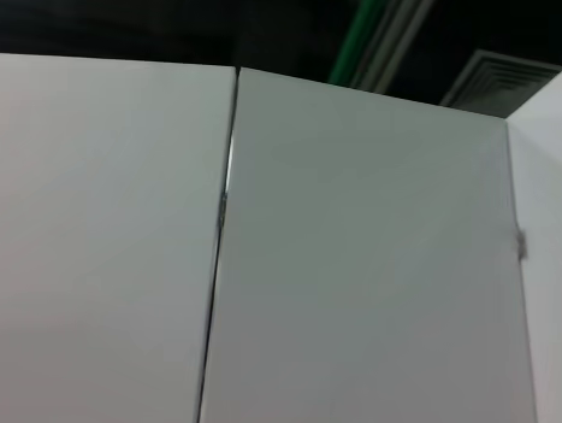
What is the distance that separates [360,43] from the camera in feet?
10.999

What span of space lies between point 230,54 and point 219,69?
3.060 m

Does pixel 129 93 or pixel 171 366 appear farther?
pixel 129 93

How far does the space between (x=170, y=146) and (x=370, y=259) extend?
299mm

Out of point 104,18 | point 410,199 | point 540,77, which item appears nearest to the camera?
point 410,199

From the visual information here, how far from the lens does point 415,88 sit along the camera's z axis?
3551 millimetres

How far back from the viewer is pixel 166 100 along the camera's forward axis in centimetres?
99.4

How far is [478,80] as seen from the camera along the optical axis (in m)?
3.171

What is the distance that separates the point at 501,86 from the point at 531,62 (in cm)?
19.3

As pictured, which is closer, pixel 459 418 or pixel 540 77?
pixel 459 418

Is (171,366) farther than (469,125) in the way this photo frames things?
No

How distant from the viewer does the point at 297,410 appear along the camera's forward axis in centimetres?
83.5

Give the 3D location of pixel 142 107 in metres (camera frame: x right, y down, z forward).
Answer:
(-0.184, -0.139, 0.986)

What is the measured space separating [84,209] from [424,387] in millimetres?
462

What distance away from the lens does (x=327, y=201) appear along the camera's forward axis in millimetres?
950

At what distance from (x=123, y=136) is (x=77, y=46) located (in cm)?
324.1

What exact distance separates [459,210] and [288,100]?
11.01 inches

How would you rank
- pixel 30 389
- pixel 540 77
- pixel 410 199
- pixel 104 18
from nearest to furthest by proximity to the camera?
pixel 30 389, pixel 410 199, pixel 540 77, pixel 104 18

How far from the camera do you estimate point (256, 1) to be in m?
3.658

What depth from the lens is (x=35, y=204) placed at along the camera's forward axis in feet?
2.962

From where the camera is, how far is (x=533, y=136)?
3.173 ft

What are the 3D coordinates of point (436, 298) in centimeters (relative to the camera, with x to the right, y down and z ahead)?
(19.6, 11.0, 91.5)

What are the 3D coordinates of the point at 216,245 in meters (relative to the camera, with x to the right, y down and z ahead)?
(-0.080, 0.042, 0.907)
